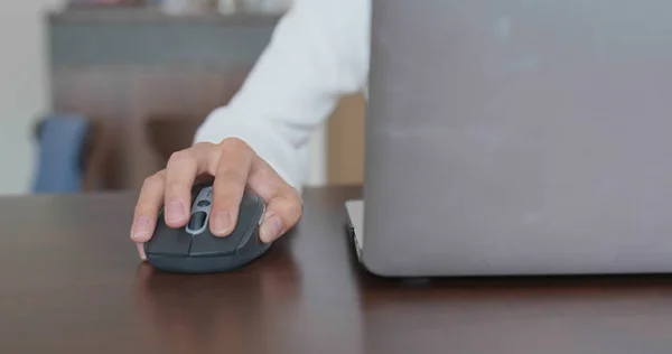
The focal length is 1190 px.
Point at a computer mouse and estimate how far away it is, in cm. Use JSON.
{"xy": [203, 242], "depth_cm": 68.0}
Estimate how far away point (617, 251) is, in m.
0.651
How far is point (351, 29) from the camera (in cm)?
100.6
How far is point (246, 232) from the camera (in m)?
0.692
